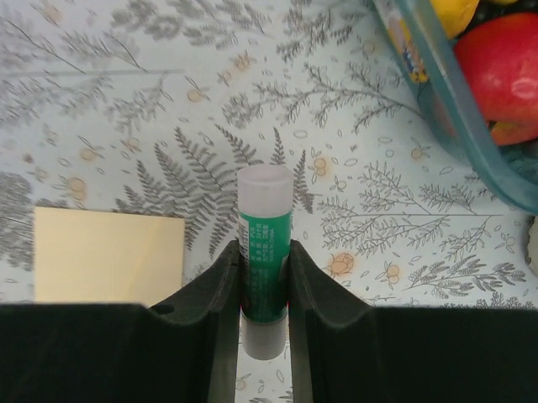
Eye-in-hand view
> Before I do anything, I need to know how wide the glue stick is. Give it in meters.
about 0.016 m
> Estimate, in the real 3D scene, the distance from the small white cap @ (264, 339) to the envelope @ (96, 256). Give it in meters.
about 0.176 m
> farther from camera: the envelope or the small white cap @ (264, 339)?
the envelope
